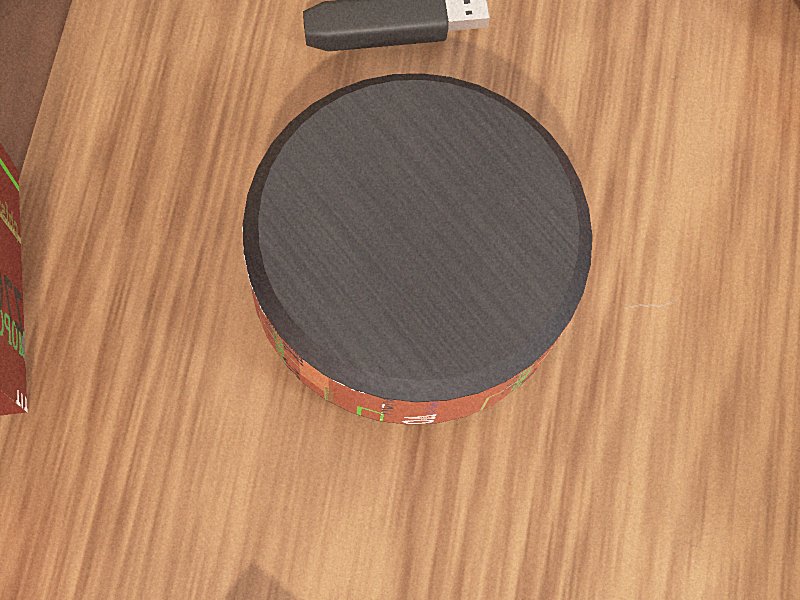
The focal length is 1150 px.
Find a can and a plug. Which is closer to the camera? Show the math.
Can: pixel (415, 247), depth: about 27.4 cm
Plug: pixel (389, 22), depth: about 32.0 cm
Depths: 27.4 < 32.0
Answer: can
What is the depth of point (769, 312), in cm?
31.1
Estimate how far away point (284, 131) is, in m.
0.285
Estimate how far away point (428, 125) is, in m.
0.284
